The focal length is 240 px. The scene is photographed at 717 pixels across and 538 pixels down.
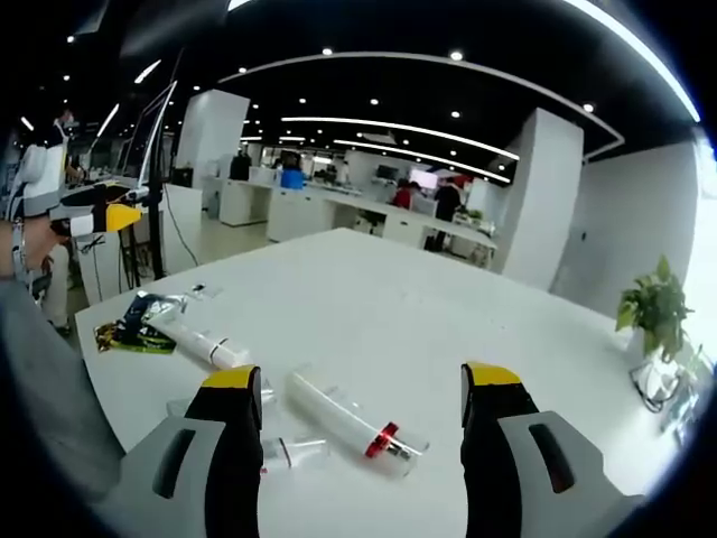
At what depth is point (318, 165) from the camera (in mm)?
4909

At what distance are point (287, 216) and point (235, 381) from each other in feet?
9.708

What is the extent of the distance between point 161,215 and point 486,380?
2138 mm

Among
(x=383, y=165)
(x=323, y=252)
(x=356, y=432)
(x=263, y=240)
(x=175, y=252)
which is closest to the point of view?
(x=356, y=432)

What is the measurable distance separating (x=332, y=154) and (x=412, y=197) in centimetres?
238.0

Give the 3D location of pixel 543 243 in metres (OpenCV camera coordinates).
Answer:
(2.035, -0.234, 2.045)

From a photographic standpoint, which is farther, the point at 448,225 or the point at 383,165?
the point at 383,165

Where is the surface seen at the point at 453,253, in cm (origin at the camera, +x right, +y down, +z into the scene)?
(183.8, -21.9, 445.2)

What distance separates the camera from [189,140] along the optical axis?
3004 mm

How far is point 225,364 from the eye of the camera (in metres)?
0.231

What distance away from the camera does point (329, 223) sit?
2935mm

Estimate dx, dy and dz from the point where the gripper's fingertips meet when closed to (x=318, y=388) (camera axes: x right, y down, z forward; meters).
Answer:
(-0.054, 0.072, 0.091)

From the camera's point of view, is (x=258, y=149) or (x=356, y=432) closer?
(x=356, y=432)

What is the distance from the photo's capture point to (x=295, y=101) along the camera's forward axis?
4075 millimetres

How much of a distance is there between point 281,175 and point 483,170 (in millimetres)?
4187

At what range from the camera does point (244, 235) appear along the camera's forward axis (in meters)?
2.982

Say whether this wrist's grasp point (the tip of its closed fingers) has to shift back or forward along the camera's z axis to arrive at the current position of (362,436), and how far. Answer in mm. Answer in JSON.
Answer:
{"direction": "forward", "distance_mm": 52}

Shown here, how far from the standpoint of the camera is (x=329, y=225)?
295.2 centimetres

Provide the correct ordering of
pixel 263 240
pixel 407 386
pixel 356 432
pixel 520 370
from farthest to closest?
1. pixel 263 240
2. pixel 520 370
3. pixel 407 386
4. pixel 356 432

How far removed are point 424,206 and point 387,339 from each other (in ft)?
10.896

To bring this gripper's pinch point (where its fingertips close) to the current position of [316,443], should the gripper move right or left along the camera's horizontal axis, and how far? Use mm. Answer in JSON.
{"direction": "left", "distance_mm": 54}

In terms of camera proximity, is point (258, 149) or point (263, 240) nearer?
point (263, 240)

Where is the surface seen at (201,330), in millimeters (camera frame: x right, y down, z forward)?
(-244, 100, 293)

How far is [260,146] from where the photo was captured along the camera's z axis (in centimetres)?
475.4

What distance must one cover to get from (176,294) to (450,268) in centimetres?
90.8

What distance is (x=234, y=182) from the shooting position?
9.946 ft

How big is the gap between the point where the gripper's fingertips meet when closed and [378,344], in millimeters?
258
